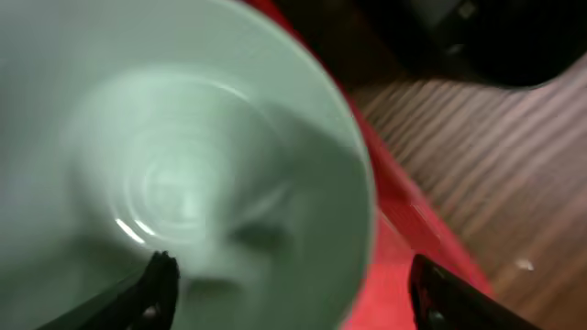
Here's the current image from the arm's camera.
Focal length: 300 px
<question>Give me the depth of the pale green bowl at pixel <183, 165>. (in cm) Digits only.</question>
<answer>11.9</answer>
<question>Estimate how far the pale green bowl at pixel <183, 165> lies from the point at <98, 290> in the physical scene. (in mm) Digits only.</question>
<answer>66</answer>
